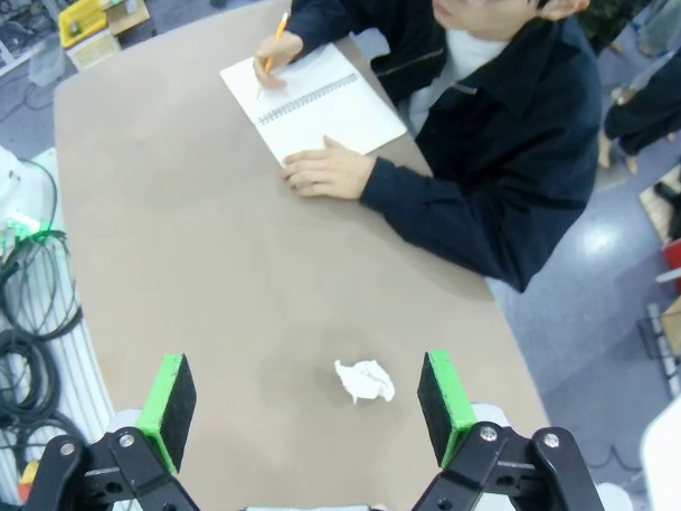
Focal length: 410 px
Work out whether the surface at (x=417, y=97) or the surface at (x=148, y=272) is the more distant one.
=> surface at (x=417, y=97)
Estimate how far the crumpled paper wad at (x=363, y=380) lies from the surface at (x=327, y=277) in the physical scene. Report lengths in cm. A rough figure will do.
=> 15
From where the camera stands, is the surface at (x=143, y=482) or the crumpled paper wad at (x=363, y=380) closer?
=> surface at (x=143, y=482)
Order the surface at (x=30, y=48) and the surface at (x=327, y=277) by distance to the camera: which is closest?
=> surface at (x=327, y=277)
Give the depth of the surface at (x=235, y=348) relative to the camera. Report lengths in cm. A rough figure will do.
=> 55
How far does the surface at (x=337, y=479) lie from the point of view of this shot (cm)? A rough figure will do.
=> 50
Tell me how far it is between the surface at (x=337, y=479) and the surface at (x=148, y=272). Report lengths in cm. A rough figure will do.
=> 41
